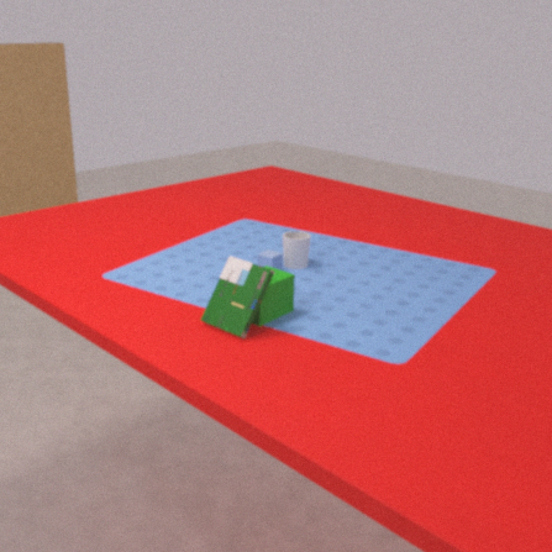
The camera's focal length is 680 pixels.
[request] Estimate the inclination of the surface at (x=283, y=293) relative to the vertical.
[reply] 0 degrees.
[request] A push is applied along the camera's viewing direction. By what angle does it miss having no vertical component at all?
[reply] 21 degrees.
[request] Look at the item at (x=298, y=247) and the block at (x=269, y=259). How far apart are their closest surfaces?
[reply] 1.6 centimeters.
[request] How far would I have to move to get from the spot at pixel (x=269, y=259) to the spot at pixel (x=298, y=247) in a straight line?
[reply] 5.9 centimeters.
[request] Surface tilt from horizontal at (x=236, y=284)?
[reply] 53 degrees.
